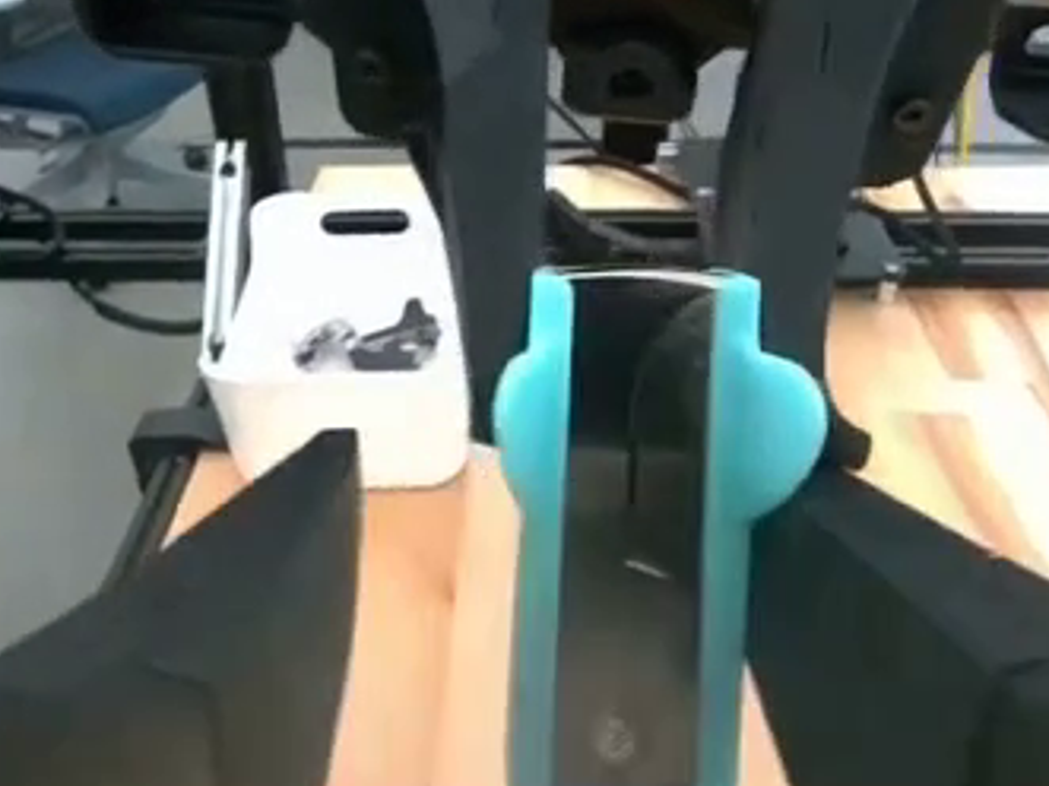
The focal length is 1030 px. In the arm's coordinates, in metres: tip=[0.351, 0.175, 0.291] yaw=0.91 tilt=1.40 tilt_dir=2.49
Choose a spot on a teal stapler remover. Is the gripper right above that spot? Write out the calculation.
Teal stapler remover: at (632, 524)
Where the gripper would land: (545, 469)
Offset right in the picture: about 0.007 m
Offset up in the picture: about -0.014 m
Picture right, in the arm's axes = (cos(yaw), sin(yaw)) = (cos(0.91), sin(0.91)) = (0.614, 0.790)
Picture up, in the arm's axes = (-sin(yaw), cos(yaw)) = (-0.790, 0.614)
Move = offset right * picture right + offset up * picture up = 0.007 * (0.614, 0.790) + (-0.014) * (-0.790, 0.614) = (0.015, -0.003) m
Goal = tip + move = (0.351, 0.175) + (0.015, -0.003) = (0.366, 0.172) m
Length of the move = sqrt(0.015^2 + (-0.003)^2) = 0.015 m
Lined up (within 0.02 m)? 0.015 < 0.02, so yes
